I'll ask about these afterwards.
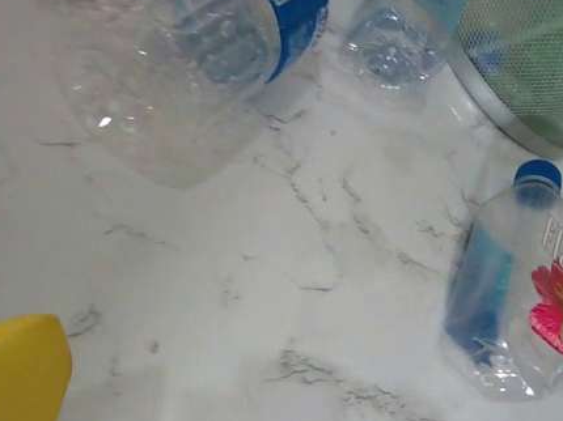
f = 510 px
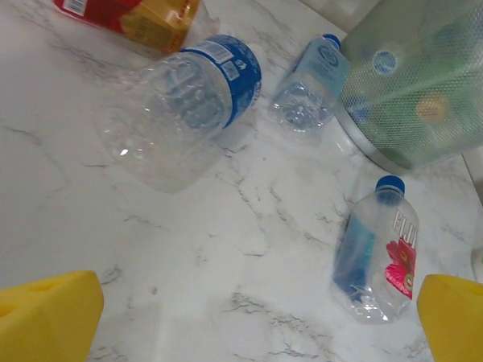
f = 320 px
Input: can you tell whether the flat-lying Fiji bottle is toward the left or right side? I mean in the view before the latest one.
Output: right
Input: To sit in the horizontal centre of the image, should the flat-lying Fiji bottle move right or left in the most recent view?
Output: left
